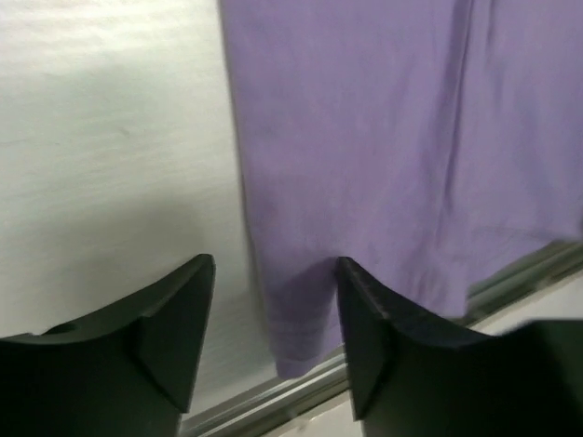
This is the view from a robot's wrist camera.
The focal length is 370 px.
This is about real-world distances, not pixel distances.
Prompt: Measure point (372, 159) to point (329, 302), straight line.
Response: 7.3 cm

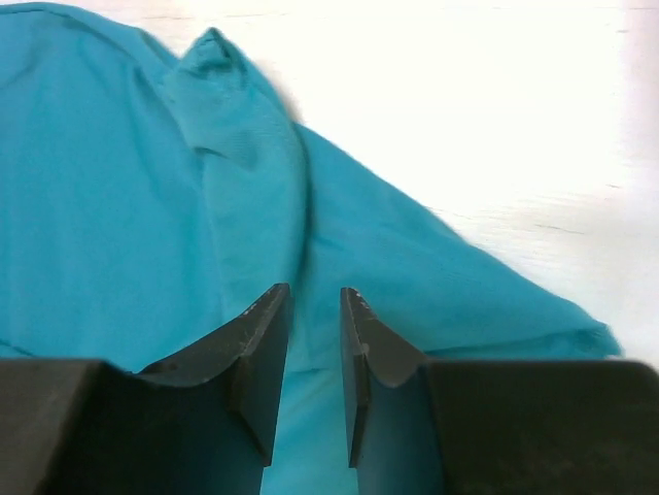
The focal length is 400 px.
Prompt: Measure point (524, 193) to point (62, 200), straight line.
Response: 29.1 cm

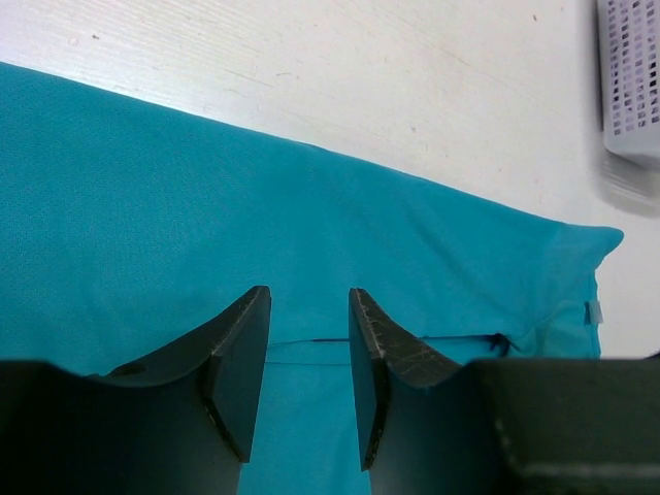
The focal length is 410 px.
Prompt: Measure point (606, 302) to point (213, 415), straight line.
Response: 55.5 cm

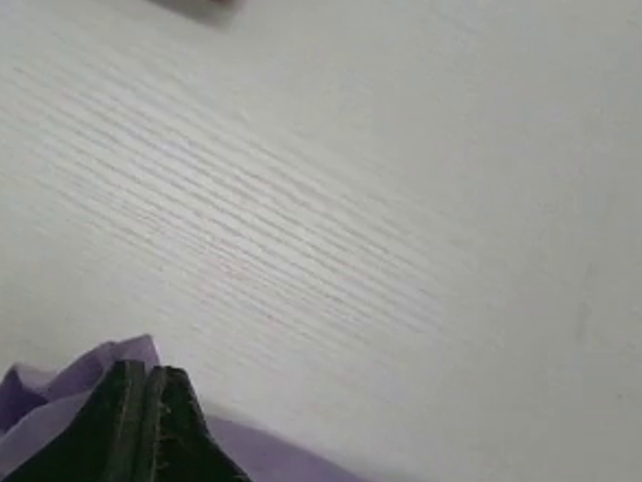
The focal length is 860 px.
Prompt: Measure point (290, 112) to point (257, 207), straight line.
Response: 3.6 cm

